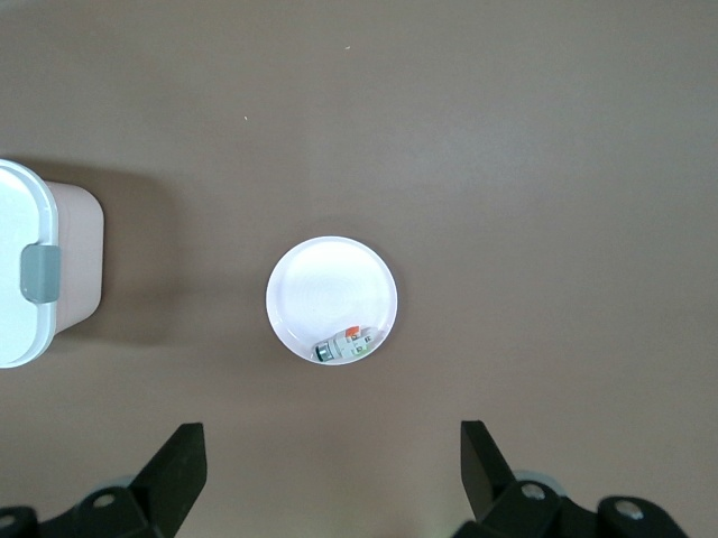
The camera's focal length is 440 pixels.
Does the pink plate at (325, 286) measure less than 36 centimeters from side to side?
Yes.
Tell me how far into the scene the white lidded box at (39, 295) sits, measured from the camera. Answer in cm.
About 47.5 centimeters.
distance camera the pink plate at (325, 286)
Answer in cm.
About 61.9 centimeters.
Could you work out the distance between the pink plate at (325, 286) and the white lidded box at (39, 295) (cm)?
About 33.7 centimeters.
